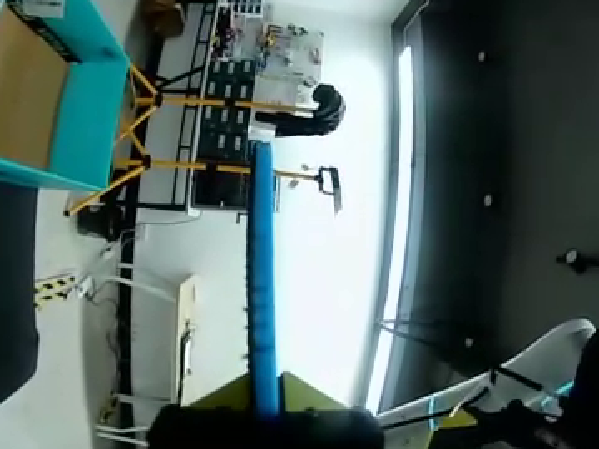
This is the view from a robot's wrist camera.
Operator: how far away is pixel x=378, y=353 from the camera in this shot
Robot: 2.91 metres
Operator: Going by depth from the camera, is pixel x=370, y=158 the nearer one relative to pixel x=47, y=261? (Y/N)
Robot: N
Operator: Please report the distance between the lens and pixel x=333, y=276.
Robot: 3.13 metres
